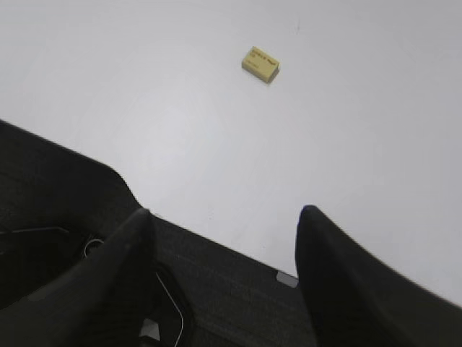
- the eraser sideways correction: Right: 3.3 cm.
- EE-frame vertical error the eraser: Up: 1.7 cm.
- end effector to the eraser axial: 25.6 cm.
